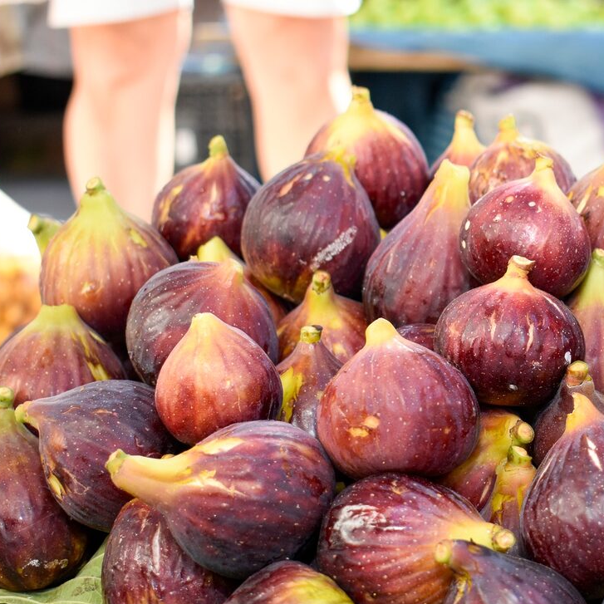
Q1. Longest side of the fig seen at column 235, row 495 — how long?
A. 10.1 cm B. 7.0 cm
A1. B.

Q2. Depth reading at the fig seen at column 235, row 495?
A. 12.1 cm B. 55.7 cm C. 26.0 cm D. 119.4 cm
A2. B.

Q3. Judging by the image, how wide do you think the fig seen at column 235, row 495 is?
A. 4.9 cm B. 8.3 cm C. 2.9 cm D. 14.0 cm
A3. A.

